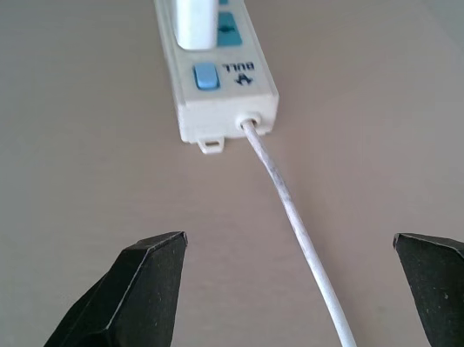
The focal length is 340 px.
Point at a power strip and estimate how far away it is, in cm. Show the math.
Pixel: (222, 84)
Endpoints: (171, 79), (264, 60)
Size in the image = sqrt((264 - 171)**2 + (79 - 60)**2) = 95 px
Real size ~ 5.8 cm
Distance = focal length * real size / size in the image = 340 * 5.8 / 95 = 20.8 cm
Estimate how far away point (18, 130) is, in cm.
20.4
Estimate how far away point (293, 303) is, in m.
0.187
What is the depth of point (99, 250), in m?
0.181
